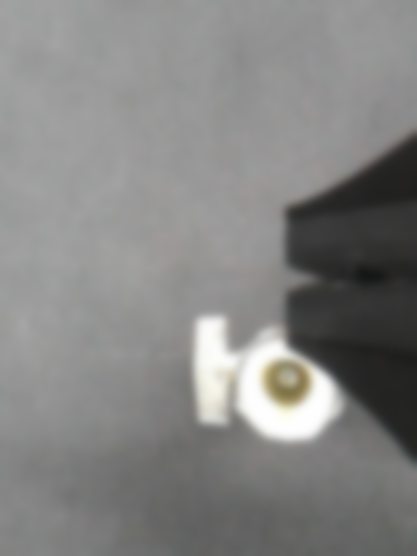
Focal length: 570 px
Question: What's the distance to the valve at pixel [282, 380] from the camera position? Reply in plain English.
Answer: It's roughly 8.7 inches from the lens.

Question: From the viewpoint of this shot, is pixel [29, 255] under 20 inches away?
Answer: yes

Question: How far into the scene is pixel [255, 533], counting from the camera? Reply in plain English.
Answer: Estimated at 11.4 inches.

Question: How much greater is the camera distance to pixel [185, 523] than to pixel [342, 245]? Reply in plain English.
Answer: Approximately 8.1 inches.

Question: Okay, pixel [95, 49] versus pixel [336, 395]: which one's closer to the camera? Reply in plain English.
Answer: Pixel [336, 395], it seems.

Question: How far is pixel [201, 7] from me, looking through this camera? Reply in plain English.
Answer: About 12.1 inches.

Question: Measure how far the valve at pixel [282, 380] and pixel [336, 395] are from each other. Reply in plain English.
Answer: It comes to 0.8 inches.

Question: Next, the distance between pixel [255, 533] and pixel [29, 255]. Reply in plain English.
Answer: I get 7.5 inches.

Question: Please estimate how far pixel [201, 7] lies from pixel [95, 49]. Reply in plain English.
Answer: About 2.4 inches, straight-line.

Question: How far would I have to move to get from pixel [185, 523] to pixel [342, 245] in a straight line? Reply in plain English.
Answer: ~9.7 inches

